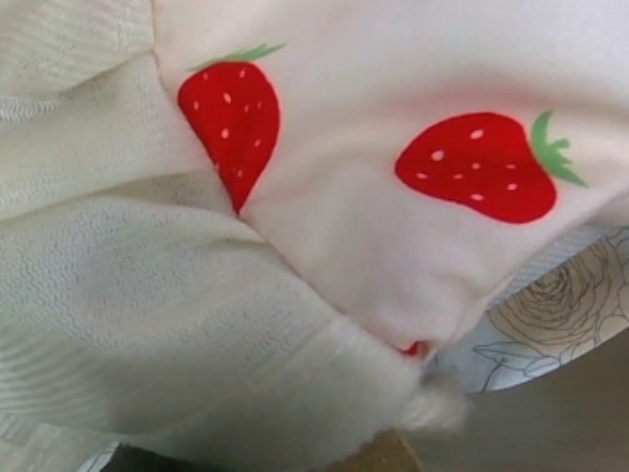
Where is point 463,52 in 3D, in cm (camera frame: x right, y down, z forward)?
(1.5, -1.9, 8.9)

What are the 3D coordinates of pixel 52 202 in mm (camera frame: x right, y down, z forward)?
(-28, -4, 80)

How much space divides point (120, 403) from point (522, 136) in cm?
5.3

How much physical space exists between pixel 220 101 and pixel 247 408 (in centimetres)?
3.5

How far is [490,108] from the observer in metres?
0.09

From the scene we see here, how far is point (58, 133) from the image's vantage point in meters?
0.08

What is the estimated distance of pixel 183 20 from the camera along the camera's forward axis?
9.2cm

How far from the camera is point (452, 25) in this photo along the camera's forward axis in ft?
0.29

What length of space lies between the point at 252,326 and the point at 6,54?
3.7 cm

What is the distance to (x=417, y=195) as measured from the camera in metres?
0.09

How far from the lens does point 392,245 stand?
8.6cm

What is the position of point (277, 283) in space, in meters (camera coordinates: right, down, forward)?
(-0.004, 0.005, 0.079)

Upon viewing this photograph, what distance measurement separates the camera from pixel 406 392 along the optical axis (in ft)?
0.26

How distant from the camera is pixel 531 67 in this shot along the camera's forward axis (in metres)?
0.09

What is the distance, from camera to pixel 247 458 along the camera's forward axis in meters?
0.08

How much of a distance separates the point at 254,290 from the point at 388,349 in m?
0.01
